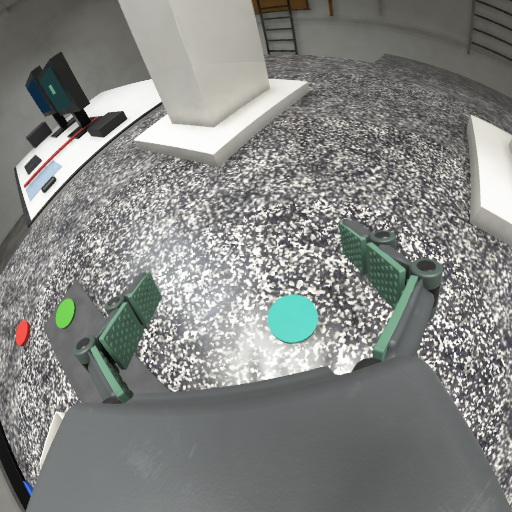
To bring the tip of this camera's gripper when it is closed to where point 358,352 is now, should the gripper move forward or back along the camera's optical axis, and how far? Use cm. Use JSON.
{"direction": "forward", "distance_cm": 11.5}

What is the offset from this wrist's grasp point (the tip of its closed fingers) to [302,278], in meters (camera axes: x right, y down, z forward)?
(0.076, 0.029, 0.187)

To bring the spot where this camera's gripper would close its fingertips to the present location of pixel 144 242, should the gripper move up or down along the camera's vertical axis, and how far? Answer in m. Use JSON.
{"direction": "up", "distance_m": 0.032}

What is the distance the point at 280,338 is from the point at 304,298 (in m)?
0.064

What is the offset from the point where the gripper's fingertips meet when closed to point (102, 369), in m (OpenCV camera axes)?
(-0.056, 0.043, -0.089)

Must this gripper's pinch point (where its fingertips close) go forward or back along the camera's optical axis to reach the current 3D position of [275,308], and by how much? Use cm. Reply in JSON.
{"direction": "forward", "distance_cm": 16.1}

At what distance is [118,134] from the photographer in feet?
3.300

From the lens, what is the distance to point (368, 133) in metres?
0.522

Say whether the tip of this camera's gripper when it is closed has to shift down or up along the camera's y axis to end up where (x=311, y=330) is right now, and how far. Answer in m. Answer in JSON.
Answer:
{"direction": "down", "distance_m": 0.092}

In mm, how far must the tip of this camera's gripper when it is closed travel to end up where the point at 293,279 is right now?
202

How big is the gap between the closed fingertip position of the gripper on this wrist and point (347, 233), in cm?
7.2

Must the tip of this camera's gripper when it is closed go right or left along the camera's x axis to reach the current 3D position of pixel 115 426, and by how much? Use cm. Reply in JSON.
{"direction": "left", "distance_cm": 2.3}

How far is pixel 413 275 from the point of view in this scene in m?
0.088

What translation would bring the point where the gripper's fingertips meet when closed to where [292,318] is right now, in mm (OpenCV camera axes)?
(56, 79, 149)

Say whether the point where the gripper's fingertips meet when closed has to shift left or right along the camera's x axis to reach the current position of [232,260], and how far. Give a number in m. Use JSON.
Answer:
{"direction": "left", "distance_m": 0.030}

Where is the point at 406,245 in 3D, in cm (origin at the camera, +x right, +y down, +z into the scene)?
(24.4, -1.7, 34.9)

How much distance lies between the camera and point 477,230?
12.94 inches

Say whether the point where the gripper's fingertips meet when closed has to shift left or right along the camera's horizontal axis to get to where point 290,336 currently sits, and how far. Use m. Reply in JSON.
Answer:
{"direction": "right", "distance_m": 0.052}

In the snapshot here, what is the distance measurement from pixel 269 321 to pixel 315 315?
6.2 cm

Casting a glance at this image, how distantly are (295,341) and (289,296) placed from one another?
64 mm
